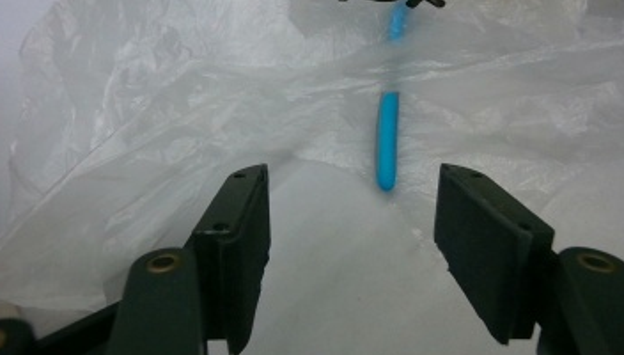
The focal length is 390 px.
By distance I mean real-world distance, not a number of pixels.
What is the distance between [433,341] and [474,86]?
126 millimetres

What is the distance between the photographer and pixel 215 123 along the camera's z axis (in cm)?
19.4

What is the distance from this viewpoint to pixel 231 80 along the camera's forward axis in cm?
20.7

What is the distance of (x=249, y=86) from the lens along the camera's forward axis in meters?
0.204

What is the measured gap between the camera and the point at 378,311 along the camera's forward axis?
0.148 meters

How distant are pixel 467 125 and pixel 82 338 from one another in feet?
0.568

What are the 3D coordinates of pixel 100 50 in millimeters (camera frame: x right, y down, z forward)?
(-124, -75, 226)

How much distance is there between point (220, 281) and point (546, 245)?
6.0 centimetres

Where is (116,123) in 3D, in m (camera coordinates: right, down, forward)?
(-0.101, -0.028, 0.199)

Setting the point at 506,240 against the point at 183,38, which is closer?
the point at 506,240

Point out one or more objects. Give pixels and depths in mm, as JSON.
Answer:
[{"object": "blue handle", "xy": [385, 141], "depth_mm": 178}, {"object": "bag", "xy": [213, 87], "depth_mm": 205}]

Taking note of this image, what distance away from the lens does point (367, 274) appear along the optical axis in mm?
155

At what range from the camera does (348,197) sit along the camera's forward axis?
0.171 m

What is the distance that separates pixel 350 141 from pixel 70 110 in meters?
0.149

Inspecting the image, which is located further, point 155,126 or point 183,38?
point 183,38

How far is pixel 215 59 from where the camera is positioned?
0.707 ft

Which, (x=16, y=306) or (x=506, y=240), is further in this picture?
(x=16, y=306)

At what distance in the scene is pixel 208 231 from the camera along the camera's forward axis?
3.00 inches
